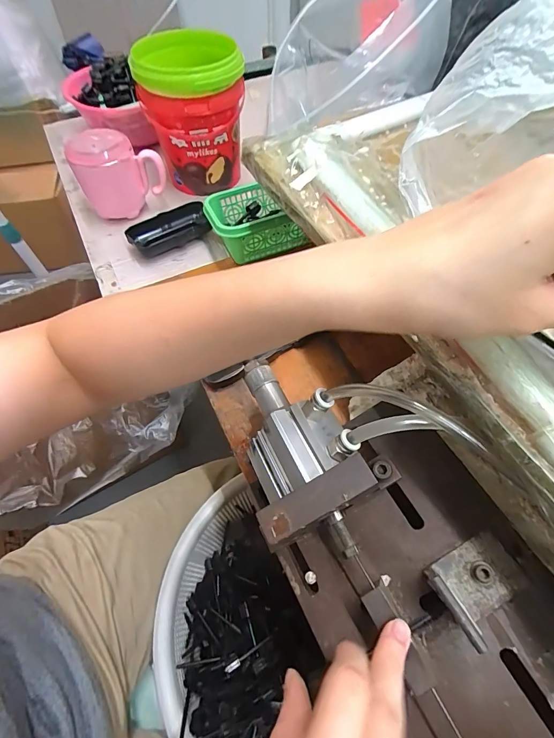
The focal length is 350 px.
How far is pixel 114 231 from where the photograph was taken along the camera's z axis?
0.483m

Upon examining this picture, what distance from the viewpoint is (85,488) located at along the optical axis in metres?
0.653

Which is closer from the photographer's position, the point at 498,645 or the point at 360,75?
the point at 498,645

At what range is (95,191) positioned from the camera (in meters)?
0.454

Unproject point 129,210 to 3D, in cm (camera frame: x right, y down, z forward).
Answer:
(-20.5, -22.1, 48.5)

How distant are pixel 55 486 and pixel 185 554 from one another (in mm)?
348

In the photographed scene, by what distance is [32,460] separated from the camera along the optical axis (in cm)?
62.2

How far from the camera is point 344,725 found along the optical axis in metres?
0.135

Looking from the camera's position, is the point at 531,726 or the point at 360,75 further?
the point at 360,75

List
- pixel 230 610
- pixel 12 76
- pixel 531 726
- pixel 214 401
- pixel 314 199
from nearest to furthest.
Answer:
pixel 531 726
pixel 314 199
pixel 214 401
pixel 230 610
pixel 12 76

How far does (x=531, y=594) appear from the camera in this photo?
0.682ft

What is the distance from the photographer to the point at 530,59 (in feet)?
0.609

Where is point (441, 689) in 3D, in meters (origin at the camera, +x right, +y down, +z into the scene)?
(0.096, 0.188, 0.205)

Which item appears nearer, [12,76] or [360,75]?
[360,75]

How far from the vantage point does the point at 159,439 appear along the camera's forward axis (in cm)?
65.8

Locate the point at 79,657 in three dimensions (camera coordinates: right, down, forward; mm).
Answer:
(-176, 258, 312)

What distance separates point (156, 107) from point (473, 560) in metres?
0.555

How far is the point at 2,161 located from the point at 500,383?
1.562 meters

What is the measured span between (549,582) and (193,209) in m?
0.516

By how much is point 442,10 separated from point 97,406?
1.731 feet

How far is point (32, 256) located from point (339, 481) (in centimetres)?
120.3

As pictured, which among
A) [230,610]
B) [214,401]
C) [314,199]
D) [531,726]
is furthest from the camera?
[230,610]

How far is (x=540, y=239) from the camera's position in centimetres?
11.7
